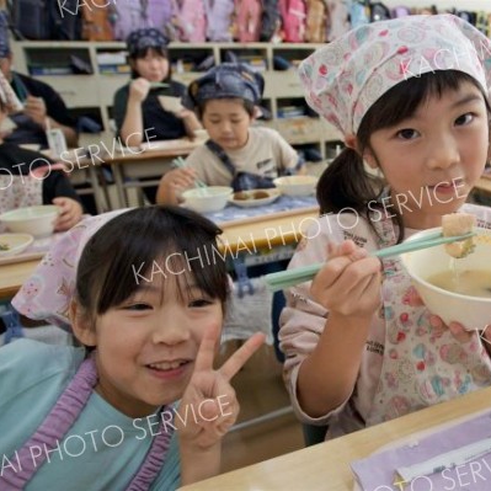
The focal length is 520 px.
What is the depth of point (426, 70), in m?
0.585
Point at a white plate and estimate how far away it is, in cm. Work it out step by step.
Position in the image: (256, 201)
Edges: (231, 202), (281, 193)
Span in pixels = √((281 − 231)² + (202 − 193)²) = 51 px
Physical span ≈ 11.9 cm
Depth = focal length × physical span / span in pixels = 520 × 11.9 / 51 = 121.3 cm
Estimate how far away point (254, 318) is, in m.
1.025
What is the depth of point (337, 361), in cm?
57.0
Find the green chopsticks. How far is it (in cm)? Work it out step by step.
Position in the image: (383, 252)
Edges: (265, 282), (471, 233)
Span in pixels = √((471 − 265)² + (282 − 233)²) = 212 px
Physical span ≈ 19.7 cm
Depth = focal length × physical span / span in pixels = 520 × 19.7 / 212 = 48.3 cm
